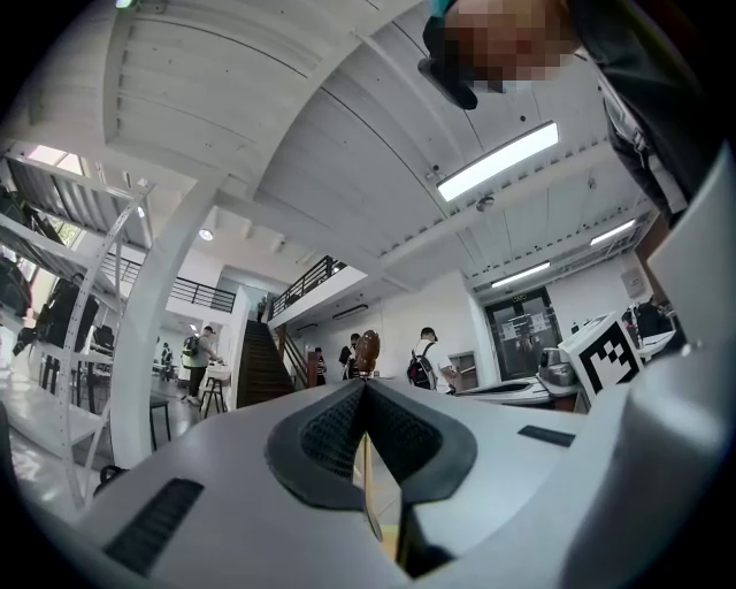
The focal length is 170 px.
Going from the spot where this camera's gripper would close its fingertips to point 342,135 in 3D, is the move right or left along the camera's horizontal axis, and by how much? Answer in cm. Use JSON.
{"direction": "left", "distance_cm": 19.6}

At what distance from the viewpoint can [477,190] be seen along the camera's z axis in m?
1.604

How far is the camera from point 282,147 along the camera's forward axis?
1180 millimetres

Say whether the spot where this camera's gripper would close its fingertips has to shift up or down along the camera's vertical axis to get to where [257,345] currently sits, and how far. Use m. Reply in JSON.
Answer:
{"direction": "down", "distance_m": 1.443}

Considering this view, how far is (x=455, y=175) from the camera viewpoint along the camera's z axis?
1126 millimetres

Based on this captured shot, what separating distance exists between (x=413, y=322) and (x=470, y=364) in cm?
133.4

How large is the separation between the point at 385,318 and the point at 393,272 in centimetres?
130.4

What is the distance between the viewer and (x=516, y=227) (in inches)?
80.49

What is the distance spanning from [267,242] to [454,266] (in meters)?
7.093

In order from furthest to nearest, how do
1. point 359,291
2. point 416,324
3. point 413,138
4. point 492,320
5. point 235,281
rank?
point 235,281, point 492,320, point 359,291, point 416,324, point 413,138

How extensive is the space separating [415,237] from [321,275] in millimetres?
3046

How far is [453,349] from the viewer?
2.700m

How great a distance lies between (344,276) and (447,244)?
6.214 feet

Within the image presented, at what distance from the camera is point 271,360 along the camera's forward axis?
4.250m

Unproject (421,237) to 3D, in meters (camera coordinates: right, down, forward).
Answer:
(0.785, -0.798, 2.255)

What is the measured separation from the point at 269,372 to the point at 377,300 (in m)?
3.197

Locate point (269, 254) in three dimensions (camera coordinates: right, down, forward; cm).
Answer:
(-427.4, -183.5, 715.9)

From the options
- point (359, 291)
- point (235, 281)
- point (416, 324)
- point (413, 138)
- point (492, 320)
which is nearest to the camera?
point (413, 138)

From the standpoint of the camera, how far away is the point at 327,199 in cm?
175.9

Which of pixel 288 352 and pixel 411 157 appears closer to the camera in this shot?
pixel 411 157

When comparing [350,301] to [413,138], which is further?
[350,301]

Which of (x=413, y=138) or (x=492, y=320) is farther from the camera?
(x=492, y=320)

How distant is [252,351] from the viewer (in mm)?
4173

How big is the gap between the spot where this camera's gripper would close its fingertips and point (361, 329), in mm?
4248

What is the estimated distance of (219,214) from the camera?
4880 millimetres

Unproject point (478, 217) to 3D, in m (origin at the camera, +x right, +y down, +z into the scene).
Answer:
(1.385, -0.938, 1.772)

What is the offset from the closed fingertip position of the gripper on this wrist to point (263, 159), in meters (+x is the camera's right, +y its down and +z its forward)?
(-0.854, -1.203, 1.006)
